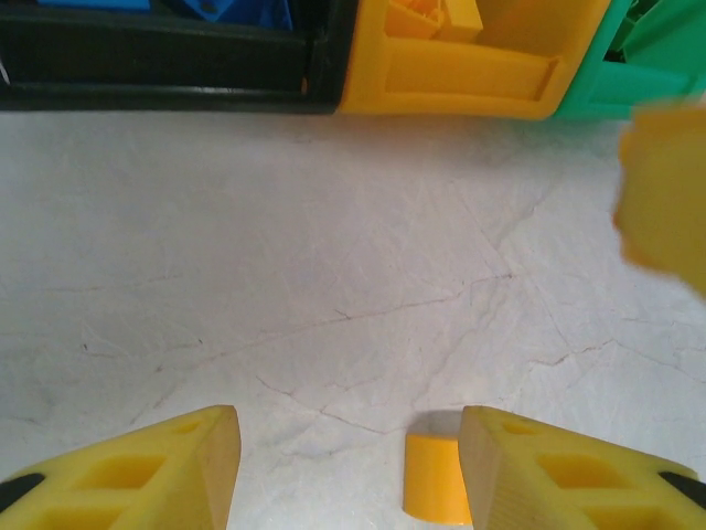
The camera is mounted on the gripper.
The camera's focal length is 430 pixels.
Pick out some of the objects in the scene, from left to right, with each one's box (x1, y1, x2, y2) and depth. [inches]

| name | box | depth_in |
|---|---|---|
| black plastic bin | [0, 0, 357, 113] | 4.7 |
| orange plastic bin | [340, 0, 610, 119] | 7.5 |
| yellow blurry object | [403, 434, 471, 524] | 6.8 |
| yellow blurry object | [437, 0, 482, 43] | 7.7 |
| green plastic bin | [555, 0, 706, 119] | 11.0 |
| yellow blurry object | [614, 106, 706, 296] | 2.8 |

